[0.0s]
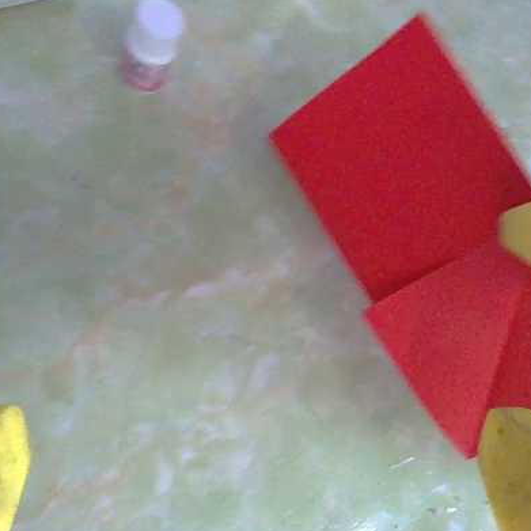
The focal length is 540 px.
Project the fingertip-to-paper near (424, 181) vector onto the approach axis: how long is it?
0.166 metres
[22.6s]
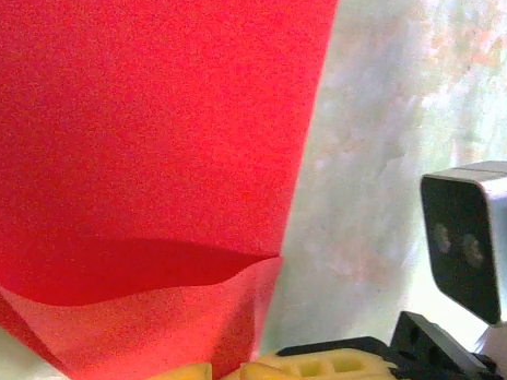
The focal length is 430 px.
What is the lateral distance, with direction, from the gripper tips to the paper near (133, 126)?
left: 0.021 metres
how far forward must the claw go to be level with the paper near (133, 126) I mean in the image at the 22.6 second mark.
0.026 metres
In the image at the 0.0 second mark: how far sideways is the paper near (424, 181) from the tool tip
right: 0.080 metres
